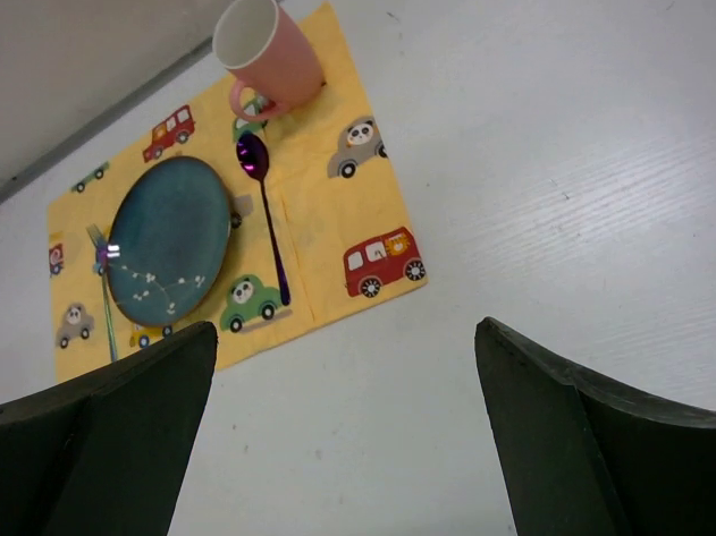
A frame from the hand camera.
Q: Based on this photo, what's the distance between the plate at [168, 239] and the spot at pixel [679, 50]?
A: 0.559 m
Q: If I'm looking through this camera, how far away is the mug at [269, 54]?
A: 0.427 m
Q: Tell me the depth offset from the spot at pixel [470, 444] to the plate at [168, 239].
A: 0.201 m
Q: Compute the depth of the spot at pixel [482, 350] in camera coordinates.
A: 0.141 m
